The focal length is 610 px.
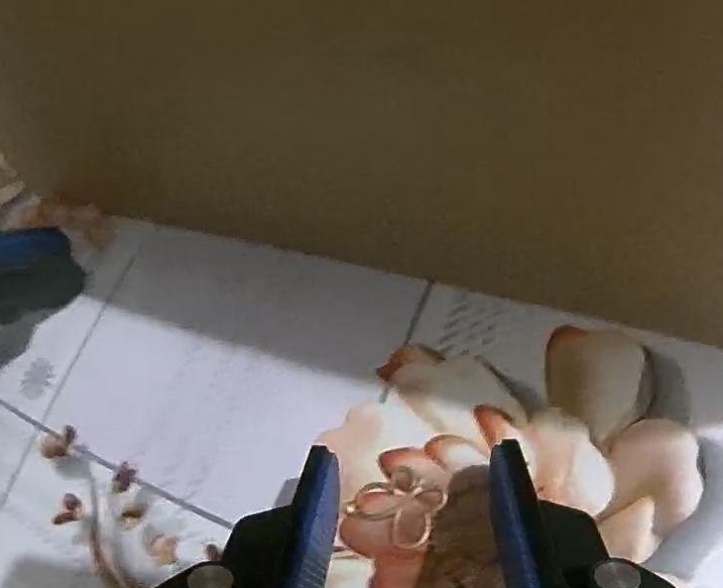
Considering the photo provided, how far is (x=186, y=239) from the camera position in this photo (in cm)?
18.9

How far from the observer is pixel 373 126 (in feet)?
0.368

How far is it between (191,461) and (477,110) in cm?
10.7

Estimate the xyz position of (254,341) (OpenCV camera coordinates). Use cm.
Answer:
(-2.9, 1.3, 16.1)

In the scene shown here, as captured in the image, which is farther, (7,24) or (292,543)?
(7,24)

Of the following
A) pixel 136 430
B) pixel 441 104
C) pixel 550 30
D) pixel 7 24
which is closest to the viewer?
pixel 550 30

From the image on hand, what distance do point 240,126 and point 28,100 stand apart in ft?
0.262

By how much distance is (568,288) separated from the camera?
0.133 m

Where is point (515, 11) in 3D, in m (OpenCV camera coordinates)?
(0.021, -0.040, 0.077)

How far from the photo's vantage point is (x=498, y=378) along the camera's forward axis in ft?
0.454

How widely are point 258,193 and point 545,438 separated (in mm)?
92

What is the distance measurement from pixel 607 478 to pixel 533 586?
2.36 inches

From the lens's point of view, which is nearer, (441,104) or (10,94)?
(441,104)

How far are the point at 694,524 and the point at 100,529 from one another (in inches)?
5.62

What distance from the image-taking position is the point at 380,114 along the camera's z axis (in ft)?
0.355

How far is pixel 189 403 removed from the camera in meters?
0.155

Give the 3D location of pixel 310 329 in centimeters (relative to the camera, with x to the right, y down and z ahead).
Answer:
(-1.3, 0.9, 15.9)

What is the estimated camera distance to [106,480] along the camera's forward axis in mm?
148

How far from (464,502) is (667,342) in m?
0.061

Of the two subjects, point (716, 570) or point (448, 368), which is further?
point (448, 368)

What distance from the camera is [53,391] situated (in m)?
0.170

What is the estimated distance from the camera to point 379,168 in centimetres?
12.3

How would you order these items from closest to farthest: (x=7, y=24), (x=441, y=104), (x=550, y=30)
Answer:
(x=550, y=30), (x=441, y=104), (x=7, y=24)
